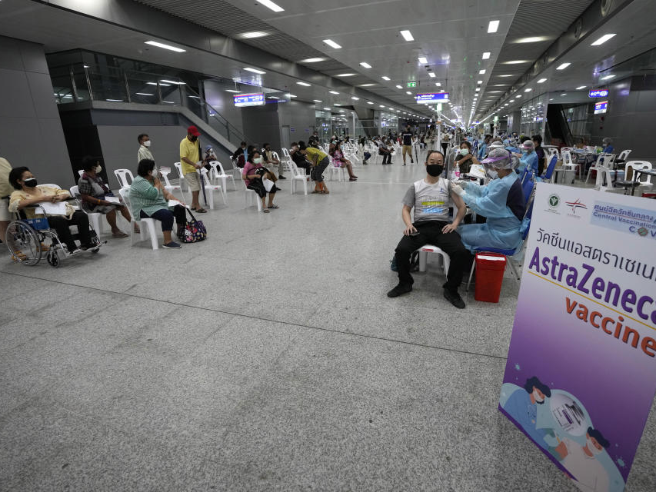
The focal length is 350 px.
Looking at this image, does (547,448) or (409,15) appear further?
(409,15)

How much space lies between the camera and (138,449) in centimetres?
184

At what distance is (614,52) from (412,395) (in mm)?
15190

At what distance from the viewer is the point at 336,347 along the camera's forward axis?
104 inches

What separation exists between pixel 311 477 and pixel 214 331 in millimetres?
1592

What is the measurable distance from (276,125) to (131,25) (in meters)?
14.1

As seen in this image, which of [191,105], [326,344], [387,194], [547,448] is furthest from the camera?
[191,105]

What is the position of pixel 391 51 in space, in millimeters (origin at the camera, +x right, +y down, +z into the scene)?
(2141, -6563, 11724)

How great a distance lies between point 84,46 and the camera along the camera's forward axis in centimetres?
920

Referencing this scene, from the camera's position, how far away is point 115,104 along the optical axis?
1064 cm

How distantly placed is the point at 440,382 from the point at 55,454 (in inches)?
85.8

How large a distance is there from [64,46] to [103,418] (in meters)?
10.7

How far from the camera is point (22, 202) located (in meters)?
4.36

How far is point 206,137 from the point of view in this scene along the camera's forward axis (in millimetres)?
14842

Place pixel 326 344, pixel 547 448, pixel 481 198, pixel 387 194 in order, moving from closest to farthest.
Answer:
pixel 547 448 < pixel 326 344 < pixel 481 198 < pixel 387 194

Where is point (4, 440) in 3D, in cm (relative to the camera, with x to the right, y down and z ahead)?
(-177, 106, 194)

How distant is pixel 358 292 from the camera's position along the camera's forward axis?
139 inches

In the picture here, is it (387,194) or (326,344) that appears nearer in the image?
(326,344)

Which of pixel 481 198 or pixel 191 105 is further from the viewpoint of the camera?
pixel 191 105

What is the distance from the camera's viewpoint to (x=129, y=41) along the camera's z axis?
882 cm

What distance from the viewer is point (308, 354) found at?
101 inches

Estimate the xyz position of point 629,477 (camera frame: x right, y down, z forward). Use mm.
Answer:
(1402, 1074, 1592)

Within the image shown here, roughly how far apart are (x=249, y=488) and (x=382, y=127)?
132 ft
